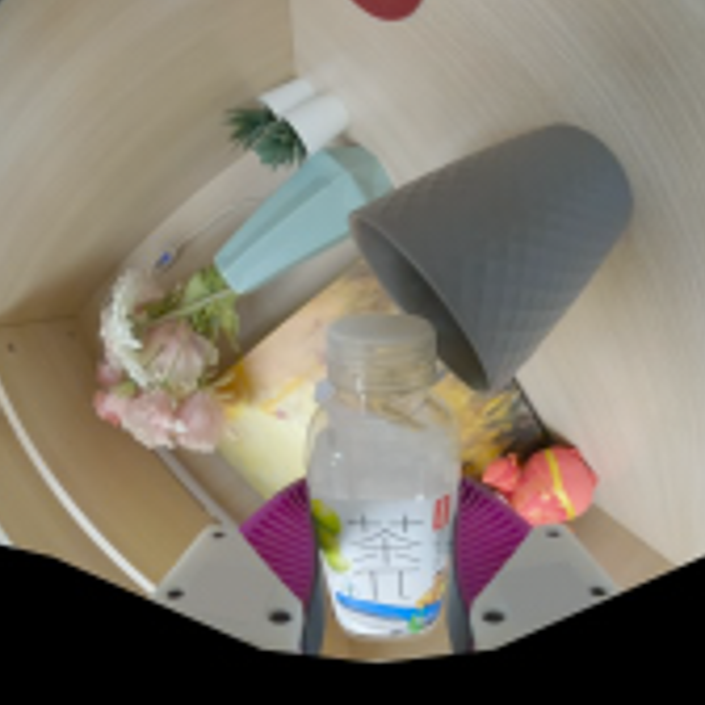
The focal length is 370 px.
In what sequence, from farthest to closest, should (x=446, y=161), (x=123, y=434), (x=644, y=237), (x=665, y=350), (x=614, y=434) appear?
(x=123, y=434), (x=614, y=434), (x=446, y=161), (x=665, y=350), (x=644, y=237)

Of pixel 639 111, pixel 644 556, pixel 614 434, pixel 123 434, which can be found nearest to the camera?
pixel 639 111

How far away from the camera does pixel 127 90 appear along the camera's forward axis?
194 mm

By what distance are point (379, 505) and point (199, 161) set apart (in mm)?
464

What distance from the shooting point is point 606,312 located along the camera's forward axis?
18.9 cm

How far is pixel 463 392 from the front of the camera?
444mm

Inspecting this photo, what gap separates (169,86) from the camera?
229 millimetres

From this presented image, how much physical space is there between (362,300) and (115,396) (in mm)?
308

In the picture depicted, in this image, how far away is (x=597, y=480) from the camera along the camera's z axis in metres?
0.382

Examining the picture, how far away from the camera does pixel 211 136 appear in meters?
0.366

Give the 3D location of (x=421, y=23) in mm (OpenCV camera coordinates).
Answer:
(34, -181, 136)

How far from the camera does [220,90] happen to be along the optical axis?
289mm

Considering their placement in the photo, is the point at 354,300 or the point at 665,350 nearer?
the point at 665,350

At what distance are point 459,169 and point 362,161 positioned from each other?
0.891ft

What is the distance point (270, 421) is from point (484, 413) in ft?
0.927

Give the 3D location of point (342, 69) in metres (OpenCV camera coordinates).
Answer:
(-0.014, -0.249, 0.253)

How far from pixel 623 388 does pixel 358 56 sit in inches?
12.97

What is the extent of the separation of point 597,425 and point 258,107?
523mm

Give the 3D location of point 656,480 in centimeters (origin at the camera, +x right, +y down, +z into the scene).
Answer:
(27.6, 12.6, 23.3)

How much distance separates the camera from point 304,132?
1.014 feet

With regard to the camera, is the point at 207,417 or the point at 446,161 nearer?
the point at 446,161

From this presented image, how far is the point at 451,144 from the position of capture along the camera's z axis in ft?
0.716

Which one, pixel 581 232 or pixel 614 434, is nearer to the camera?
pixel 581 232
